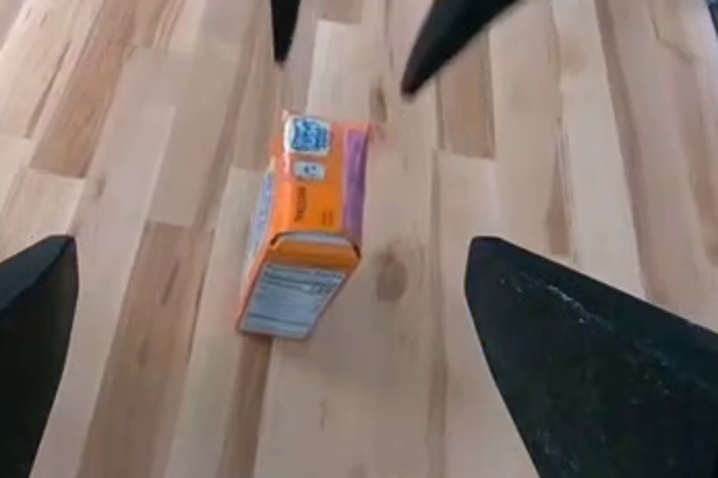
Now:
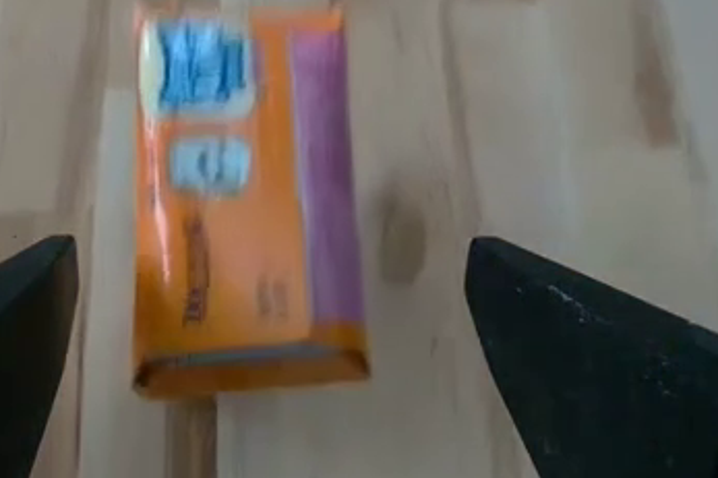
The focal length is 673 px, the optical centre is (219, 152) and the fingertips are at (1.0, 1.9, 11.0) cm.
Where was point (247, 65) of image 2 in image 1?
[327, 138]
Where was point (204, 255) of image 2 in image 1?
[304, 202]
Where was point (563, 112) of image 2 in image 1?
[500, 227]
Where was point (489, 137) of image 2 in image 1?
[452, 232]
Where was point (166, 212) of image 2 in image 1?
[290, 185]
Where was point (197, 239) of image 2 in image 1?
[302, 196]
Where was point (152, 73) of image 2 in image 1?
[290, 134]
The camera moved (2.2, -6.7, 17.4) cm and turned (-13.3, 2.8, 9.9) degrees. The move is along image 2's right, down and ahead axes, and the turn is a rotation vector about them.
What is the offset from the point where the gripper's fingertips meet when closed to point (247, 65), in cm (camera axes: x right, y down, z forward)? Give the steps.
In image 1: (327, 138)
Lens distortion: small
Without the rotation = (327, 138) rotated by (13.3, -2.8, -9.9) degrees = (279, -37)
Parallax in y = -37 - 65 = -102 px
Pixels from centre = -37 - 152 = -189 px
Depth = (focal length * move down - pixels from centre * move ahead) / parallax = (673 * (-6.7) - (-189) * 17.4) / (-102) = (-4509.1 - (-3288.6)) / (-102) = -1220.5 / (-102) = 12.0 cm
Right of the camera = (x - centre x) * depth / focal length = (247 - 219) * 12.0 / 673 = 0.5 cm
Down from the camera = (y - centre y) * depth / focal length = (65 - 152) * 12.0 / 673 = -1.6 cm
From the fingertips = (right, down, depth) - fingertips = (0.5, -1.6, 12.0) - (1.0, 1.9, 11.0) = (-0.5, -3.5, 1.0) cm
Between the fingers? no
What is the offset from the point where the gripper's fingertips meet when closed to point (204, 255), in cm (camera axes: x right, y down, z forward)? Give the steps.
In image 1: (304, 202)
Lens distortion: small
Without the rotation = (304, 202) rotated by (13.3, -2.8, -9.9) degrees = (265, 33)
Parallax in y = 33 - 255 = -222 px
Pixels from centre = 33 - 152 = -119 px
Depth = (focal length * move down - pixels from centre * move ahead) / parallax = (673 * (-6.7) - (-119) * 17.4) / (-222) = (-4509.1 - (-2070.6)) / (-222) = -2438.5 / (-222) = 11.0 cm
Right of the camera = (x - centre x) * depth / focal length = (204 - 219) * 11.0 / 673 = -0.2 cm
Down from the camera = (y - centre y) * depth / focal length = (255 - 152) * 11.0 / 673 = 1.7 cm
From the fingertips = (right, down, depth) - fingertips = (-0.2, 1.7, 11.0) - (1.0, 1.9, 11.0) = (-1.2, -0.2, 0.0) cm
Between the fingers? yes
